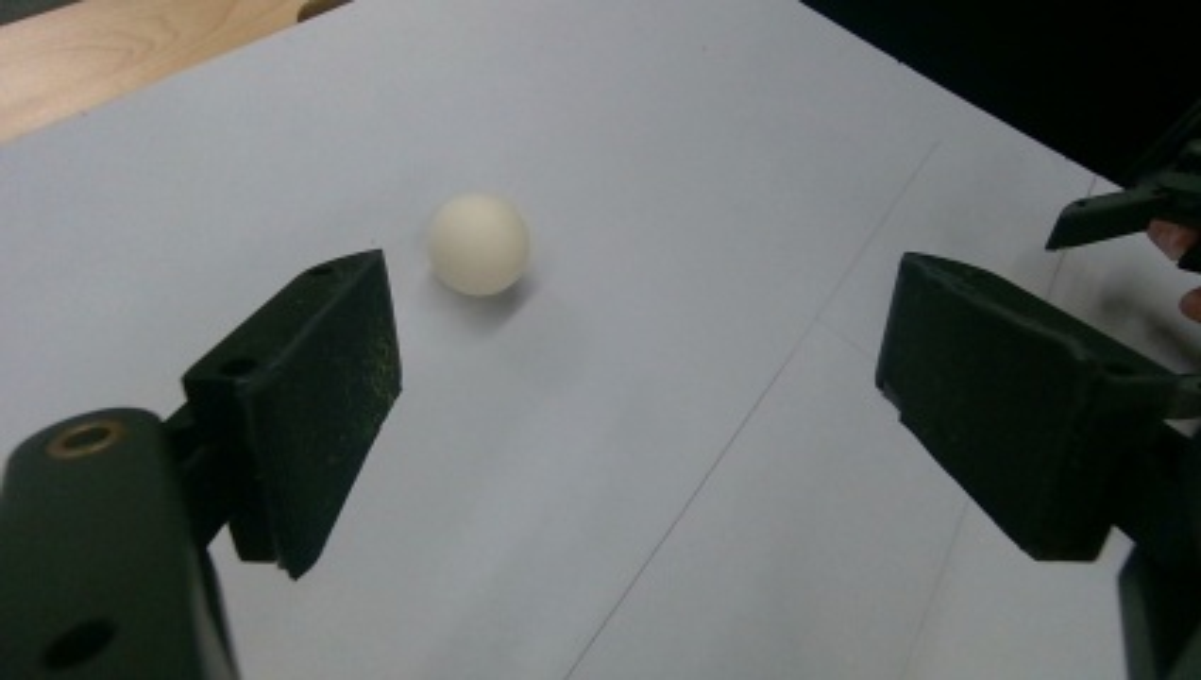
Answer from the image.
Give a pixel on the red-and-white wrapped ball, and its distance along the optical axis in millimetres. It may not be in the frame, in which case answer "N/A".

N/A

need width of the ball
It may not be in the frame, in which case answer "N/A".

It measures about 37 millimetres.

